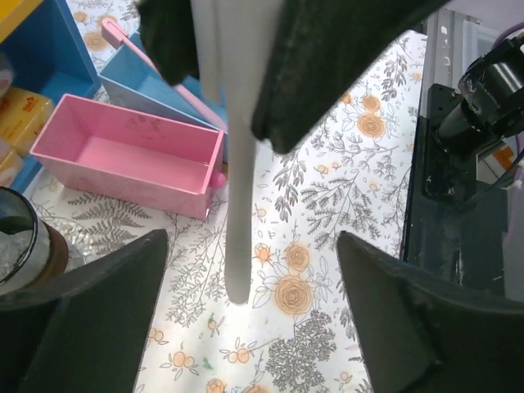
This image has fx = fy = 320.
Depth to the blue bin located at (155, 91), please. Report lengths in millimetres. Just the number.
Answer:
419
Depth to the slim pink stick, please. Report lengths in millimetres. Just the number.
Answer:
381
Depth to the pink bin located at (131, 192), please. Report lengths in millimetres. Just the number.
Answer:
331
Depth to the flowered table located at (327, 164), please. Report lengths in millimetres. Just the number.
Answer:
412
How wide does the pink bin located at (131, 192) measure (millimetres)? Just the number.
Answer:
95
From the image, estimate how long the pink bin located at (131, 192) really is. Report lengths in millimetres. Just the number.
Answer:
180
